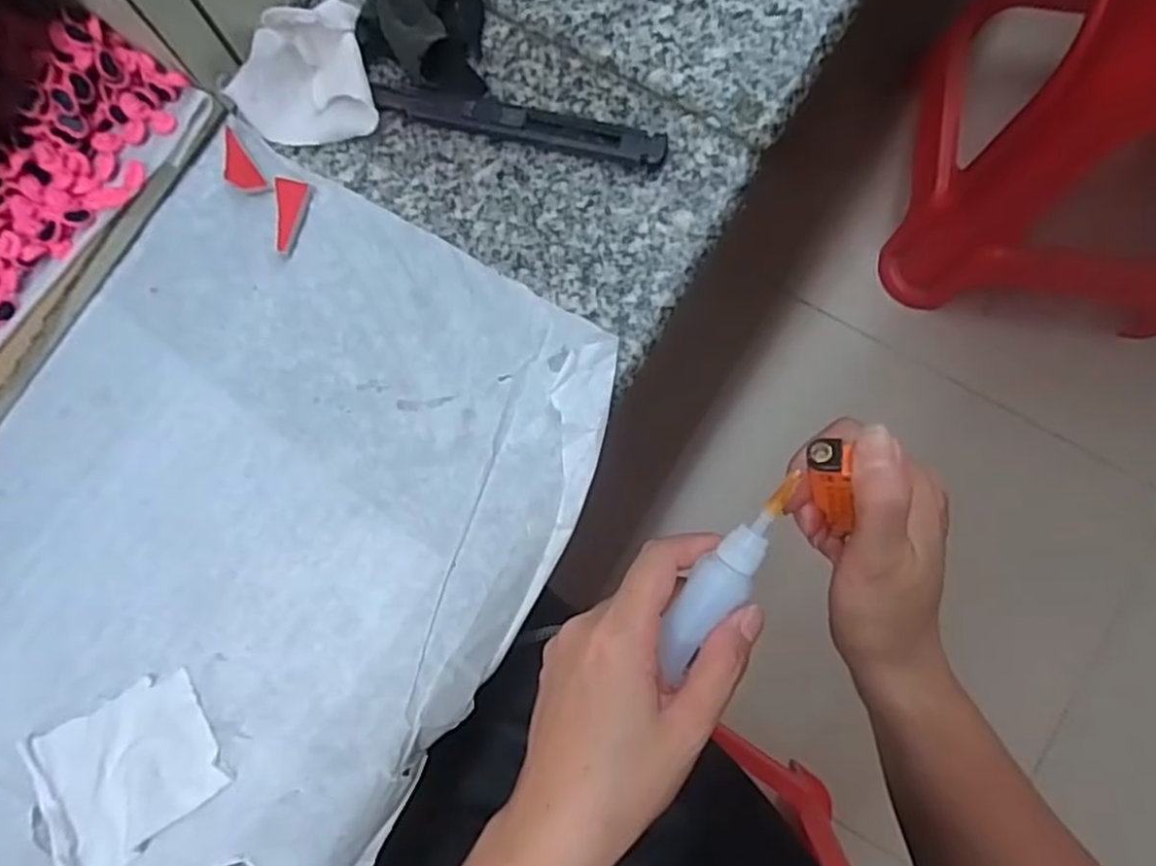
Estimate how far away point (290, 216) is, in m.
0.327
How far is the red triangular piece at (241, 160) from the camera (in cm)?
33.5
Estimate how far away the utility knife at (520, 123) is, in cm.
32.6
